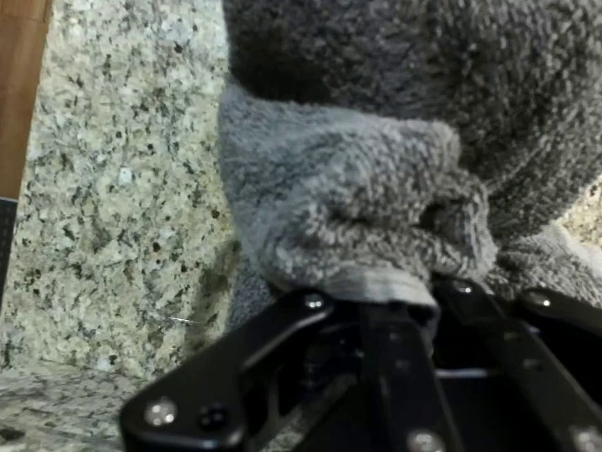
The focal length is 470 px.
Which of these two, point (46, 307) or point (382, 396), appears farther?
point (46, 307)

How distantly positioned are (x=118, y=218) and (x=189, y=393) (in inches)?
8.67

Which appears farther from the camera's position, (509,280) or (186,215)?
(186,215)

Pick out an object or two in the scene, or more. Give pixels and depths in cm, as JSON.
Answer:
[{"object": "grey towel", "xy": [405, 155], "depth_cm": 13.8}]

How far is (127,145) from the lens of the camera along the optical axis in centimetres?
28.5

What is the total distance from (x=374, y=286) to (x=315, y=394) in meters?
0.033

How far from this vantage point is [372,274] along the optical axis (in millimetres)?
135

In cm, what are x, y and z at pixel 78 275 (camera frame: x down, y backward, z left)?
(3.0, -29.0, 13.6)

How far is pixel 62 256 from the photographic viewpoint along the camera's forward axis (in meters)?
0.289

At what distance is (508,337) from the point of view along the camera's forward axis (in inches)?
3.90

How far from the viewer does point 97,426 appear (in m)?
0.224

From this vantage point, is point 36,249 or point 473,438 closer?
point 473,438

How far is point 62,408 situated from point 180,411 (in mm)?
186

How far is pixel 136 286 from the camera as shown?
0.289 m

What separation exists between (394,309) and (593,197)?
0.230 m

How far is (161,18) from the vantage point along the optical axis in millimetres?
281

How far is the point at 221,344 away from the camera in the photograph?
106 mm

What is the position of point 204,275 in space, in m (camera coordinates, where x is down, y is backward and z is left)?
(0.030, -0.288, 0.059)
